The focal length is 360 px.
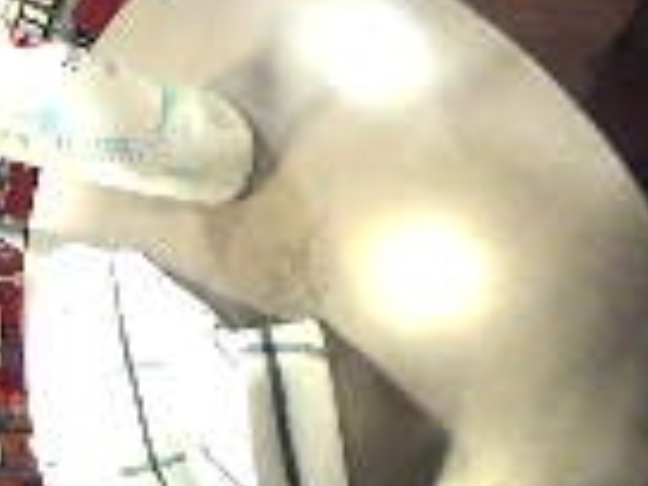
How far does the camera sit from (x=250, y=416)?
4.35 inches

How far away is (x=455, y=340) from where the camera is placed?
110mm

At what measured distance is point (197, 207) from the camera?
201 mm

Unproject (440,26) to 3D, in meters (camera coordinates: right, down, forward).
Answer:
(0.043, -0.073, 0.107)

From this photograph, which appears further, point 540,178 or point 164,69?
point 164,69

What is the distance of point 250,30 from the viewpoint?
6.94 inches

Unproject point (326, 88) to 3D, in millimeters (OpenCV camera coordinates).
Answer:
(2, -64, 141)

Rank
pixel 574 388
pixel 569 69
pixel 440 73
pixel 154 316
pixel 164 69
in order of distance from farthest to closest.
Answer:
pixel 569 69 → pixel 164 69 → pixel 154 316 → pixel 440 73 → pixel 574 388

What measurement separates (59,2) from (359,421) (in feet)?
17.020

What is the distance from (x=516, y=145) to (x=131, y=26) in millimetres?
417

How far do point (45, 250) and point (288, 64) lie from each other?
1.798ft

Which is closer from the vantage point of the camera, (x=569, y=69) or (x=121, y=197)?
(x=121, y=197)

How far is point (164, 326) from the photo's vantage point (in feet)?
0.621

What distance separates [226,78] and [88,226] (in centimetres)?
25.4

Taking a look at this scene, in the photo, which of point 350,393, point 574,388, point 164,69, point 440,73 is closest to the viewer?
point 574,388

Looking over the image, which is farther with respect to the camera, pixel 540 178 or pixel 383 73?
pixel 383 73

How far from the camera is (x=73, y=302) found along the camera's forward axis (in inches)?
10.19

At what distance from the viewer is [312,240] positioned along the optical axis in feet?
0.480

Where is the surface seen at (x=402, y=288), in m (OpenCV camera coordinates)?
(0.025, 0.015, 0.122)

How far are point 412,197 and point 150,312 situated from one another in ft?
0.528

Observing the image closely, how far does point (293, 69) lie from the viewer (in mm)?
154

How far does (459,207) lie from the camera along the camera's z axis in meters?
0.108

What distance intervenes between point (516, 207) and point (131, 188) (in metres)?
0.145
